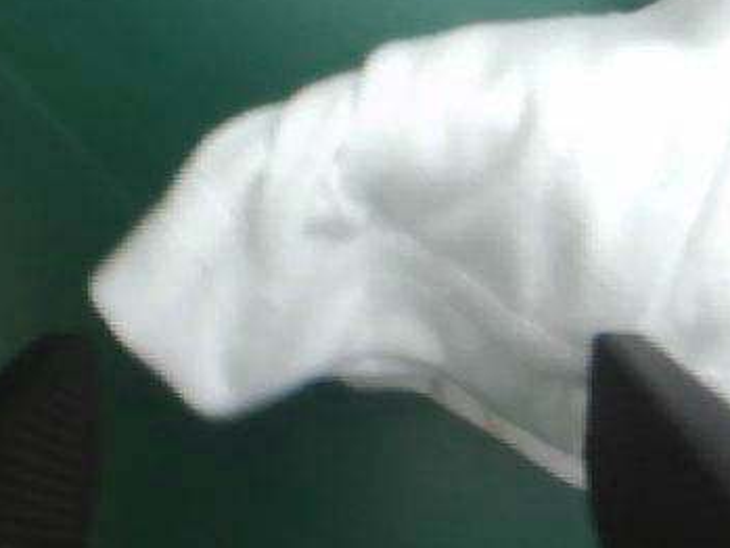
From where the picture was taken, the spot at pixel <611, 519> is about 12 cm away.
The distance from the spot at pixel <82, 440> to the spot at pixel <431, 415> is 9 cm.
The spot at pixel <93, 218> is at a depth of 18 cm.
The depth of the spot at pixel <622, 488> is 11 cm.
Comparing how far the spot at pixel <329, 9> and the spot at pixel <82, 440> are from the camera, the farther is the spot at pixel <329, 9>.
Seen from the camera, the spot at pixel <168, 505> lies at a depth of 19 cm.
